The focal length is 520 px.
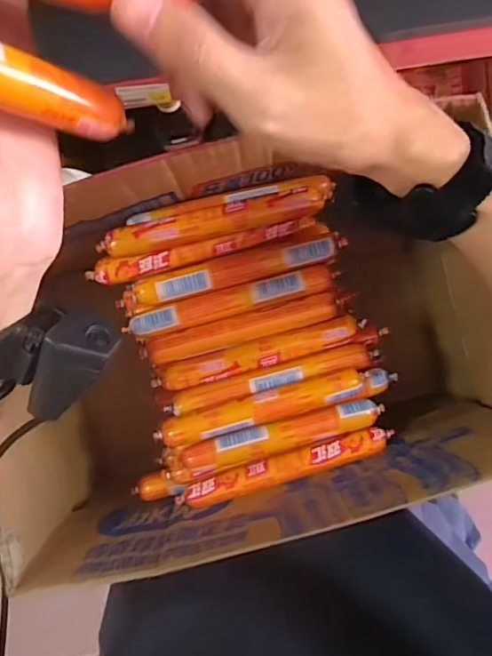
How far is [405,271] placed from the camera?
0.536m

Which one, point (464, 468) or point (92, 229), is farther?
point (92, 229)

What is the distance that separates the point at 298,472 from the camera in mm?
383

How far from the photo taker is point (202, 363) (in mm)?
388

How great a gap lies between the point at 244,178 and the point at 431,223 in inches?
6.51

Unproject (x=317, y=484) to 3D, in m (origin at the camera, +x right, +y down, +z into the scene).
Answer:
(0.051, 0.112, 0.376)

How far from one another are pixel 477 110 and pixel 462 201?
0.361 ft

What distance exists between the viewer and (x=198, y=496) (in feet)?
1.264

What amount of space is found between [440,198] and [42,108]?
17.7cm

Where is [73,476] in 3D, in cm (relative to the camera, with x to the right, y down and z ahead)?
(-15.0, 12.8, 45.4)

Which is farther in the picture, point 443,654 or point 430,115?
point 443,654

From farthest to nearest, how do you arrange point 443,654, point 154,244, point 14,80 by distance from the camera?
point 154,244, point 443,654, point 14,80

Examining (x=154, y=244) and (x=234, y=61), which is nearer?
(x=234, y=61)

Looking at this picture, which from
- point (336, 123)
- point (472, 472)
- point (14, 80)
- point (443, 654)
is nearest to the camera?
point (14, 80)

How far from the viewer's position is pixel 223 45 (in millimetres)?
191

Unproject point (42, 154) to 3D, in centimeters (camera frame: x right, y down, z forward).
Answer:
(-8.6, -7.3, 22.1)

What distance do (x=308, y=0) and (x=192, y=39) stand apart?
0.145 ft

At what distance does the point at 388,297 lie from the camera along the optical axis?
1.833ft

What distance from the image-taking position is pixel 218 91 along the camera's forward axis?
0.645 ft

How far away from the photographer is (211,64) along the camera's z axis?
7.54 inches

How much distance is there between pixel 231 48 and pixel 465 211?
0.130m

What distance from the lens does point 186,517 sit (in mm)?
384

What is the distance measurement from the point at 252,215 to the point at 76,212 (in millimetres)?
122
